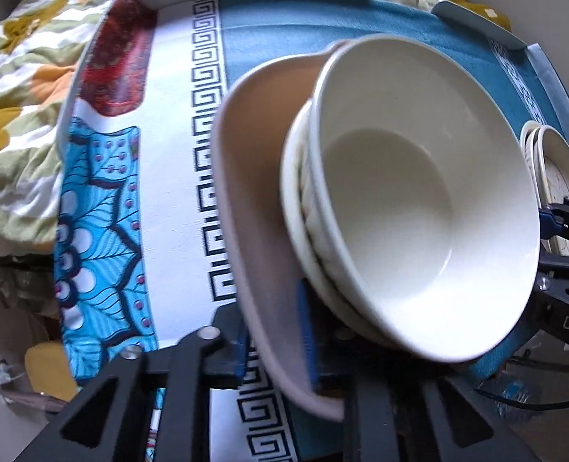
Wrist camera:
Checking: how far is the point at (150, 361) from my camera right now, in inches? Format: JSON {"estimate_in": 2.6}
How much further from the camera does the point at (399, 24) appear to be than the point at (316, 433), in inches? Format: JSON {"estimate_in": 3.0}
Say how much deeper the point at (121, 325) sits than the point at (451, 283). Answer in inches. Format: JSON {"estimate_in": 0.9}
Need depth of the point at (204, 316) from the camera. Answer in inches. Format: JSON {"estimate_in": 5.0}
